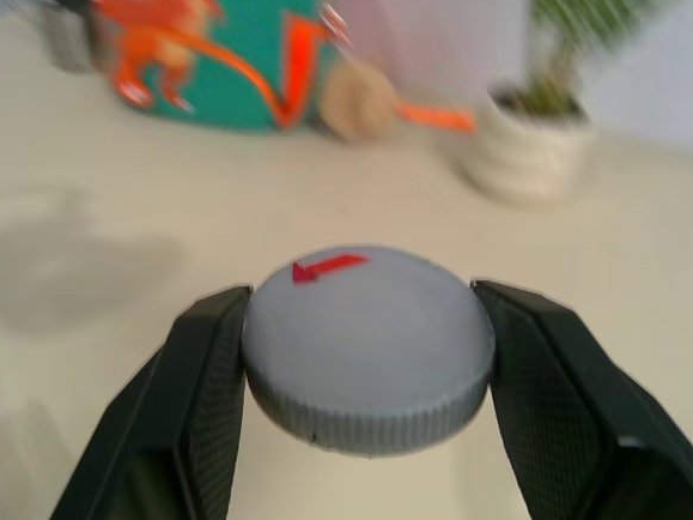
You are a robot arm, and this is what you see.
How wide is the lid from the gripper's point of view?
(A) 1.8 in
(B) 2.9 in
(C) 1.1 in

A

